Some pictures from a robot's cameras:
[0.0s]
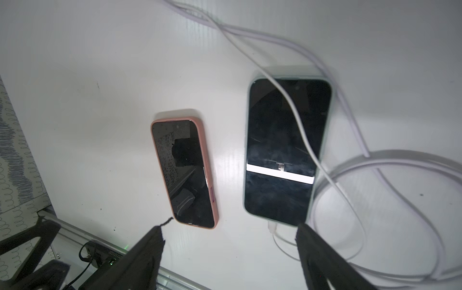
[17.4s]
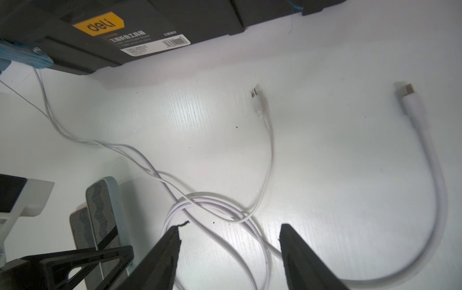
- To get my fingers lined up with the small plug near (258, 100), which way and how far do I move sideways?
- 29 millimeters to the right
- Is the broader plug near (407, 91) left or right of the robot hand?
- right
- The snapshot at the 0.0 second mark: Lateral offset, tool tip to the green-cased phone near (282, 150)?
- 56 millimeters to the right
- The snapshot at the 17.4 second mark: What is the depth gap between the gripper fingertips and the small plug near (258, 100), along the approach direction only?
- around 105 millimeters
